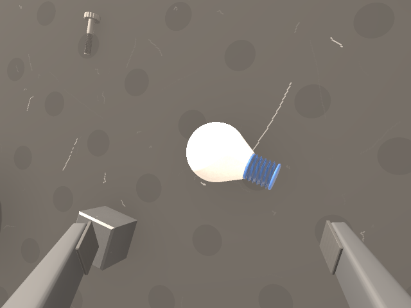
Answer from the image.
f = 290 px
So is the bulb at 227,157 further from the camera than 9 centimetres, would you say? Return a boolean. True
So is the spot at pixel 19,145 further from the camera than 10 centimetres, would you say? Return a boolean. True
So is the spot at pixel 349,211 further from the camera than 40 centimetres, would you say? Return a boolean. False
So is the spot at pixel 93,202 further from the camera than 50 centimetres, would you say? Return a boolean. False
